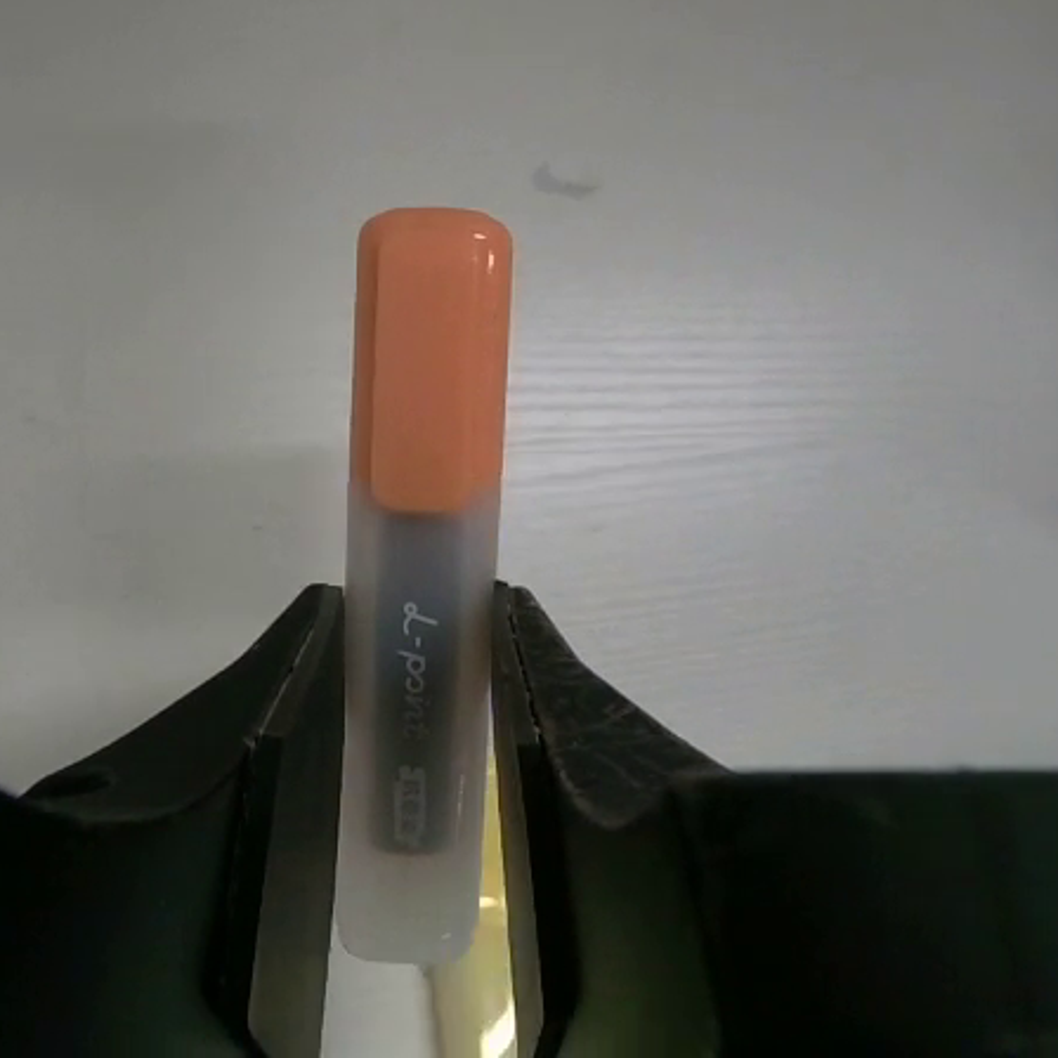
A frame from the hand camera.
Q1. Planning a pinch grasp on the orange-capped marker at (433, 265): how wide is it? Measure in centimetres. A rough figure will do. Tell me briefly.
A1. Probably around 2 centimeters.

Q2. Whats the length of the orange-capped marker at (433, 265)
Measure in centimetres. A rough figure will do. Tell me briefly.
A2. Probably 11 centimeters.

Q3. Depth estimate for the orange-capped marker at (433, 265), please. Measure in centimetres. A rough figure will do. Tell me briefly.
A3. Close to 13 centimeters.

